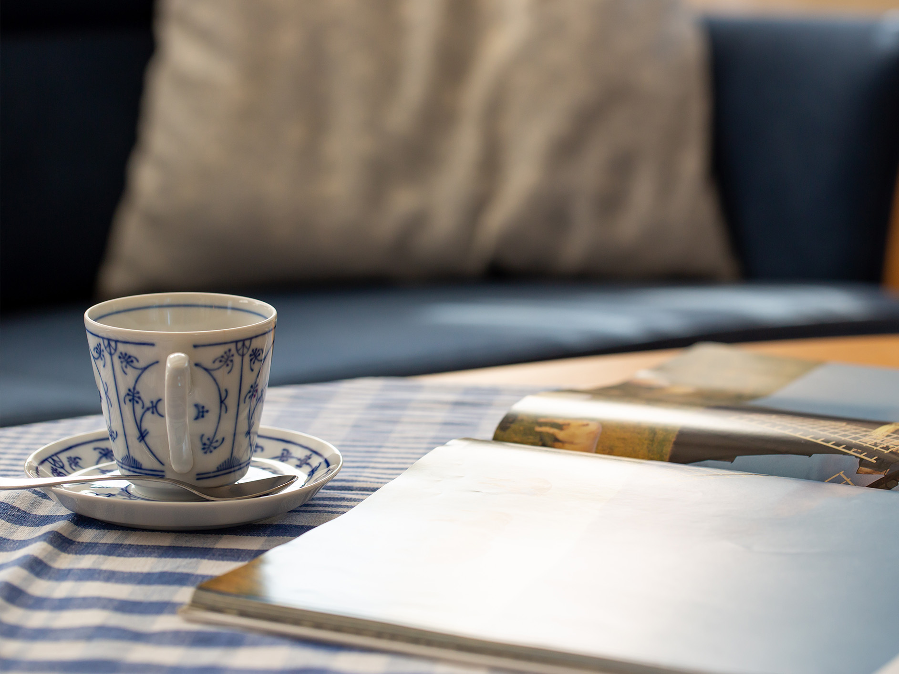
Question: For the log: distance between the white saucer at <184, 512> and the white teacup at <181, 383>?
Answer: 5.4 centimetres

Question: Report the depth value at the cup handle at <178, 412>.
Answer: 57.5 centimetres

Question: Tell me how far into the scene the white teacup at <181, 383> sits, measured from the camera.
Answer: 57.1 centimetres

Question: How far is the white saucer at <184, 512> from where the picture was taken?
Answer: 56.0 centimetres

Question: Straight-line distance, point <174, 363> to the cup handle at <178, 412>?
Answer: 2.2 centimetres

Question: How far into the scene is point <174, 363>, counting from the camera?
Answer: 56.7 centimetres

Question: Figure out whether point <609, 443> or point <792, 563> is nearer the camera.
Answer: Point <792, 563>

